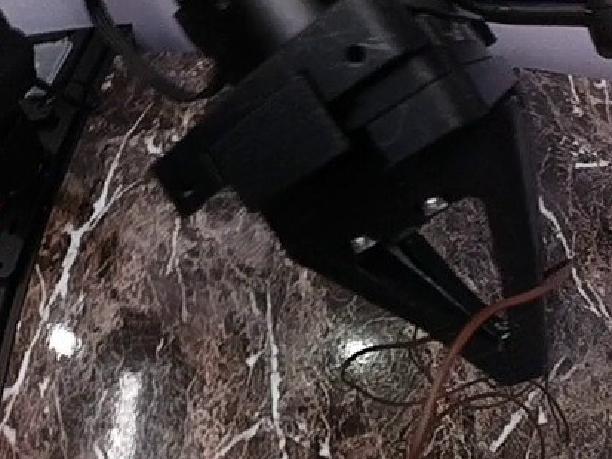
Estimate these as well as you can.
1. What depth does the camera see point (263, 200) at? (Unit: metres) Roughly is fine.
0.09 m.
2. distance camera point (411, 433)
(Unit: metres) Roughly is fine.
0.28 m.
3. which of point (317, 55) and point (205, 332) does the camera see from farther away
Point (205, 332).
